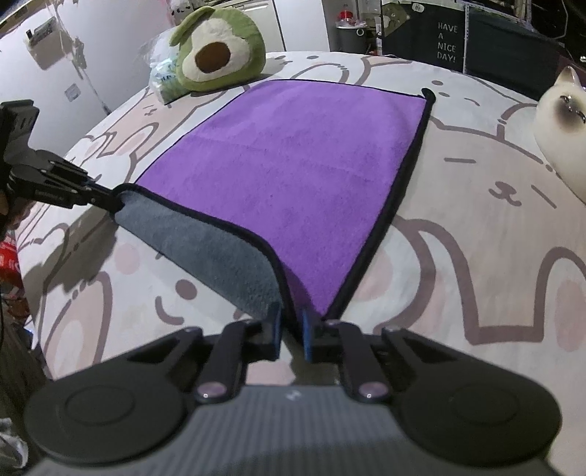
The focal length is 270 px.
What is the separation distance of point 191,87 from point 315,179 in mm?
375

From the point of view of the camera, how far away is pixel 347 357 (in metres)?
0.072

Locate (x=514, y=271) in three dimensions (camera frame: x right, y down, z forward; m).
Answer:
(0.165, 0.017, 0.153)

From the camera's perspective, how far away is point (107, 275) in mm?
226

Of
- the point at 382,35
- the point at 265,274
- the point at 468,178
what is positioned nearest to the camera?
the point at 265,274

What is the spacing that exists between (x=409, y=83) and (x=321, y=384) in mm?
410

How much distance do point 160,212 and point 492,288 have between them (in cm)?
28.6

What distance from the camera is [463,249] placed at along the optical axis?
0.566 feet

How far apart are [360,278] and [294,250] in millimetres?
51

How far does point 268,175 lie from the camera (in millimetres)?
249

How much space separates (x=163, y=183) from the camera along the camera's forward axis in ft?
0.917

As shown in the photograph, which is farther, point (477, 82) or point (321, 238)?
point (477, 82)

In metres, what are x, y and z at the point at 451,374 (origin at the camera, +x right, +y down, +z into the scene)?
(0.041, 0.032, 0.056)

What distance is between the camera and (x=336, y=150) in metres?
0.252

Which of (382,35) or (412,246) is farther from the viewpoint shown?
(382,35)

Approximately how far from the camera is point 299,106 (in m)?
0.319

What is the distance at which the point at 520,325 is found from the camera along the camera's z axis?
0.130m

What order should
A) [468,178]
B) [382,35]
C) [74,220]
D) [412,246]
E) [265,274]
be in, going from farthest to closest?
[382,35]
[74,220]
[468,178]
[412,246]
[265,274]

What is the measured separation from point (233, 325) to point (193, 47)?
0.515 meters

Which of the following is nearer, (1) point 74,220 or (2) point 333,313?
(2) point 333,313

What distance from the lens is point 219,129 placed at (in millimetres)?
324

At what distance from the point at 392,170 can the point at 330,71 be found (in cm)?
29.0

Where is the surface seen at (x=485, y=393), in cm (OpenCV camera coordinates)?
(4.6, 3.4, 4.6)
